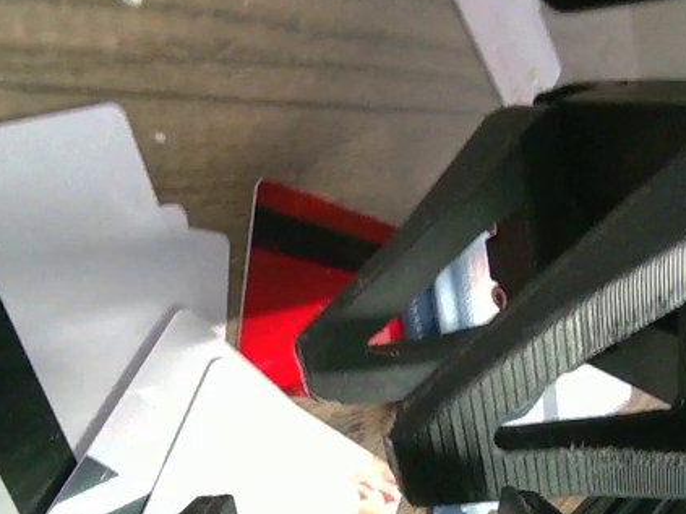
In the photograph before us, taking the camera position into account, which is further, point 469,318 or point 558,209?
point 469,318

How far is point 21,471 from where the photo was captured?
114 mm

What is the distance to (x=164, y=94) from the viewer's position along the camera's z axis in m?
0.144

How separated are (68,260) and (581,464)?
10.0 centimetres

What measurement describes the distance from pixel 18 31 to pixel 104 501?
9.1 cm

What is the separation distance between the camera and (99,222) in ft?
0.426

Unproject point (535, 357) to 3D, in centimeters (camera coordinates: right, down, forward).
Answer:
(2.8, 1.4, 8.9)

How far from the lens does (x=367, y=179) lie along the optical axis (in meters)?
0.191

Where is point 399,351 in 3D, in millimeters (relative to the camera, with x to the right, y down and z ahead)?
(12, 20, 133)

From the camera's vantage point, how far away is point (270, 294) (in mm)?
161

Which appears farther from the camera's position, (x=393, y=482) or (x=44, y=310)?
(x=393, y=482)

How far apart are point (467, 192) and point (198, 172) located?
2.44 inches

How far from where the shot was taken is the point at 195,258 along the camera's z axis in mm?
146

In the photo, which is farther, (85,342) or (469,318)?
(469,318)

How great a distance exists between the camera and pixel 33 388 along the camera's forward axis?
0.384 ft

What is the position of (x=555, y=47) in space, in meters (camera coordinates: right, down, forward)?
(0.095, -0.093, 0.285)

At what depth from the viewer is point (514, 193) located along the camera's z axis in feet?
0.449

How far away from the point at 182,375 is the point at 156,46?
0.238 feet

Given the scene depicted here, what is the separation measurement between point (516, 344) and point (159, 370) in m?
0.080

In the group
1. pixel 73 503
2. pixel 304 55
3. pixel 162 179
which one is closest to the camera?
pixel 73 503

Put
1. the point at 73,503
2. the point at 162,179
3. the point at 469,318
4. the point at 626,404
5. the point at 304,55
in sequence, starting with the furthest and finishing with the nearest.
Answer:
the point at 626,404, the point at 469,318, the point at 304,55, the point at 162,179, the point at 73,503

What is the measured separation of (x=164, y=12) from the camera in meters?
0.146
